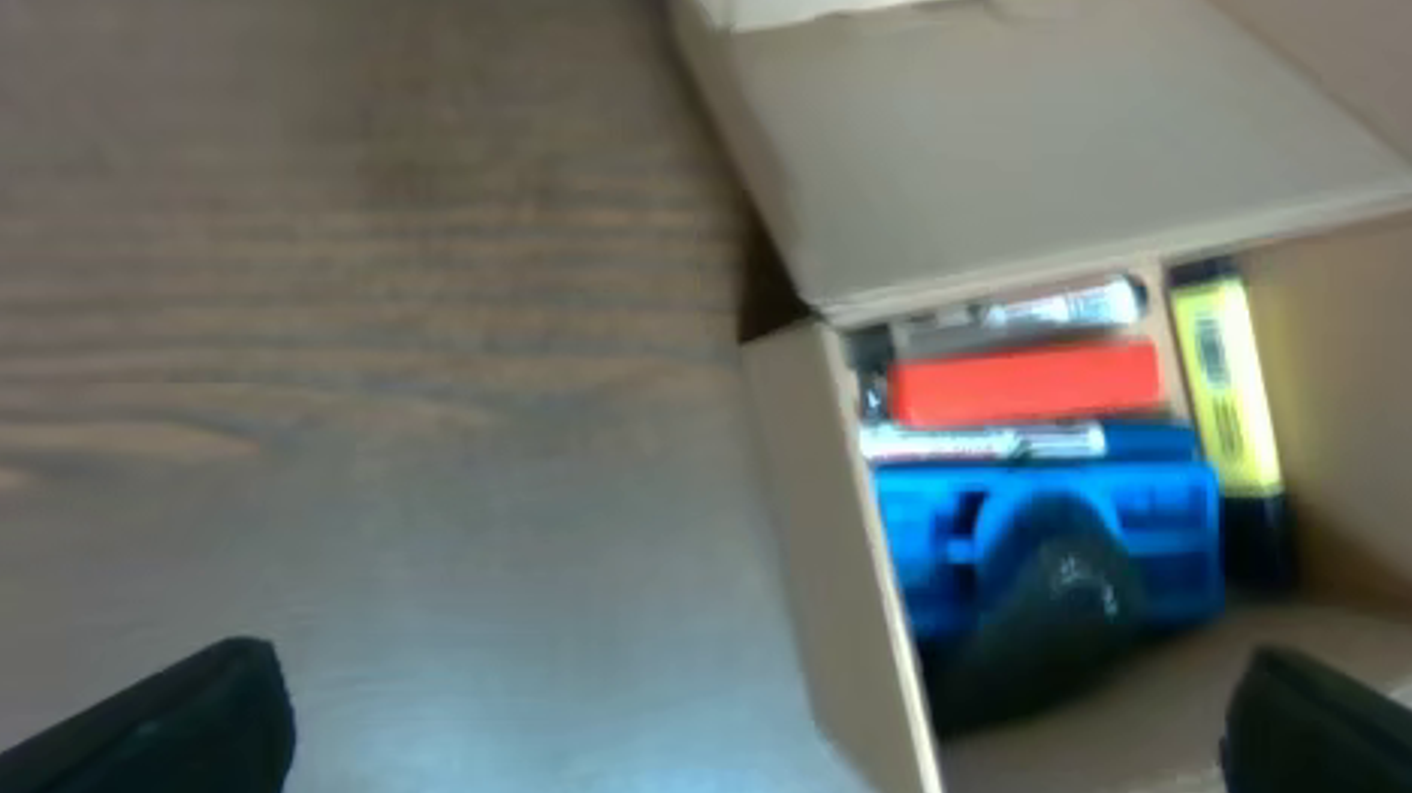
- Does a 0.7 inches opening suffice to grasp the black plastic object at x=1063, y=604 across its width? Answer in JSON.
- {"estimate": false}
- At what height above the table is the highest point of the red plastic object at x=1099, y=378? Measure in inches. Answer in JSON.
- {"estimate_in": 1.5}
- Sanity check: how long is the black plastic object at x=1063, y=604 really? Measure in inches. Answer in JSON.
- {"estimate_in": 3.0}
